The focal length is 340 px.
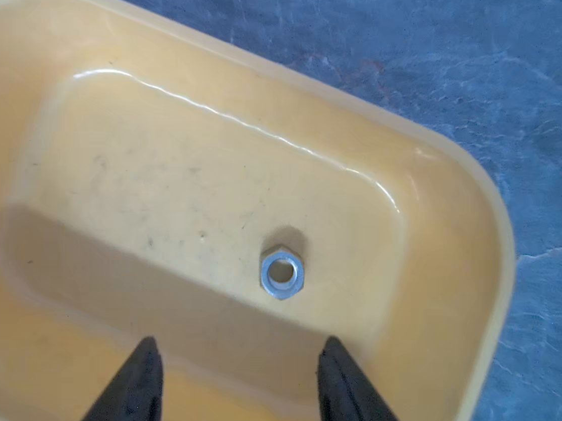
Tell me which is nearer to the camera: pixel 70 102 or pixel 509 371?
pixel 70 102

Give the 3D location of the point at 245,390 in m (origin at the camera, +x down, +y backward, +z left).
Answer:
(0.092, -0.198, 0.021)

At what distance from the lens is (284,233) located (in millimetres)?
192

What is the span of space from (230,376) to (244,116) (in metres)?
0.135

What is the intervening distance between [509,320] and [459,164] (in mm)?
123

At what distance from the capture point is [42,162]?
171mm

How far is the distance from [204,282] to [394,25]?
6.85 inches

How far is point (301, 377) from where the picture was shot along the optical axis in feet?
0.664

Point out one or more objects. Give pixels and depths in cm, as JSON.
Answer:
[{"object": "lone nut", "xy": [282, 273], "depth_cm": 19.3}]

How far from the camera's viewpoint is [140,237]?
7.15 inches

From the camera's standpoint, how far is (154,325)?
18.8 centimetres

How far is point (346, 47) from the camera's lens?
0.192m

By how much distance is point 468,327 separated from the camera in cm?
15.3

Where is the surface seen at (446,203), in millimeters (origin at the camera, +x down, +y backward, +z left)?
(-4, -170, -75)

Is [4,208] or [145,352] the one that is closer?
[145,352]

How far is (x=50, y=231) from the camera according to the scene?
0.576 ft

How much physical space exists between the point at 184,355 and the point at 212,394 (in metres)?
0.024

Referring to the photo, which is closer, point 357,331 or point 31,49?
point 31,49
